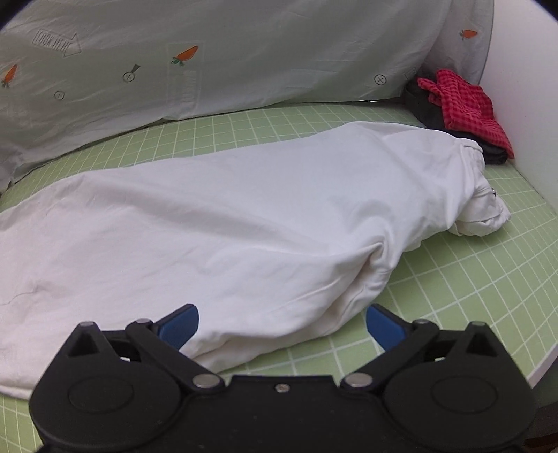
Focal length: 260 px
Find the mat. Give the pixel, then the depth in mm.

column 471, row 279, 253 mm

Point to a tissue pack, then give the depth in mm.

not found

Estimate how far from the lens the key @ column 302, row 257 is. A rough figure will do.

not found

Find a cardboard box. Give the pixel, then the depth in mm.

no cardboard box in view

